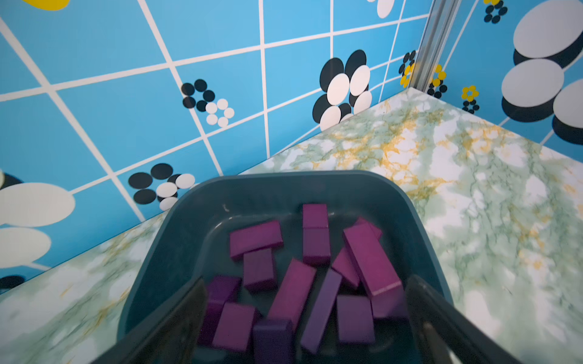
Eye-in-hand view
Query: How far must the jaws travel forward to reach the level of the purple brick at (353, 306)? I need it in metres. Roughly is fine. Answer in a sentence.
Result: That'd be 0.04 m.
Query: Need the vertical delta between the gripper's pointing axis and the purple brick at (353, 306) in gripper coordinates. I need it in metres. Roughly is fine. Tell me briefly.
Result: About 0.09 m down.
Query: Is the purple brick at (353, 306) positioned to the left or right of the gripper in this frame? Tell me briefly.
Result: Confirmed: right.
